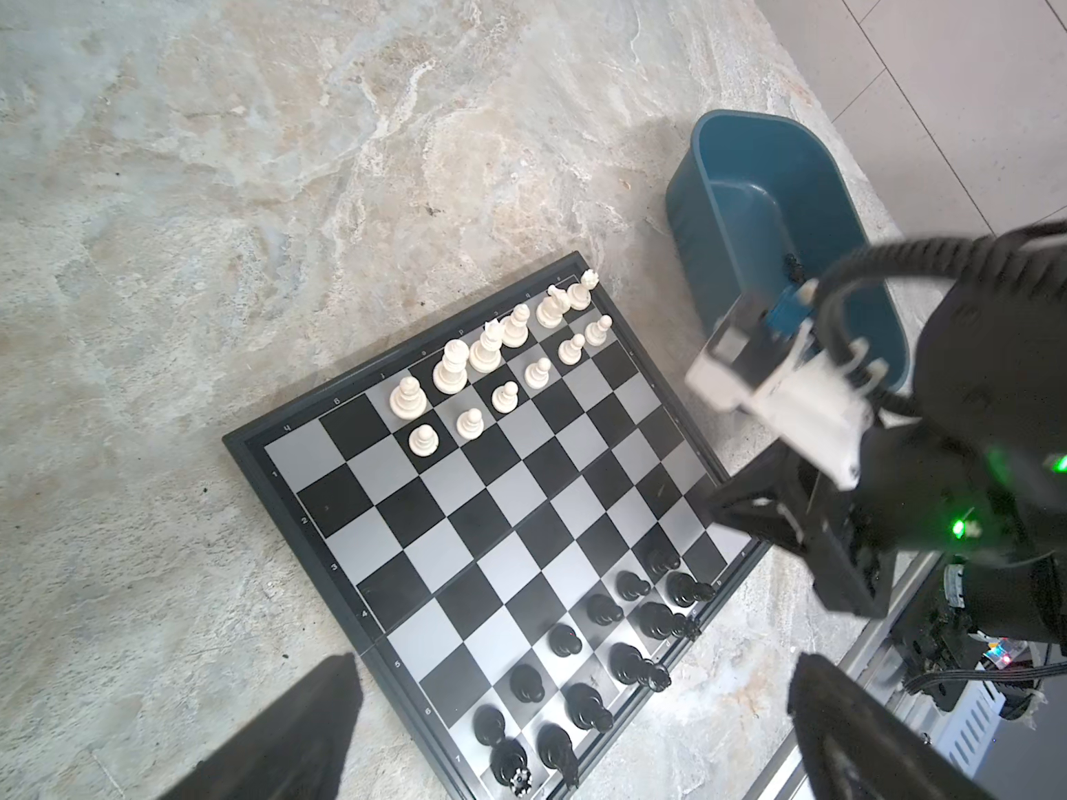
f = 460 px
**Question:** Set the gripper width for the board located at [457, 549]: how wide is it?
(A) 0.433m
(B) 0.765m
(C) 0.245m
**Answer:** C

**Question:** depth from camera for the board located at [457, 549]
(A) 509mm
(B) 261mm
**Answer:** B

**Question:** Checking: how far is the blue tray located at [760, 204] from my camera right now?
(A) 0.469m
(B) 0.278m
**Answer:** A

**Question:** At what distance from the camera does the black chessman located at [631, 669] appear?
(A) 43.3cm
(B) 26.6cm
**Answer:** B

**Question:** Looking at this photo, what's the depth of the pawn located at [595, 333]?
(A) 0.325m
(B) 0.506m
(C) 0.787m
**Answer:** A

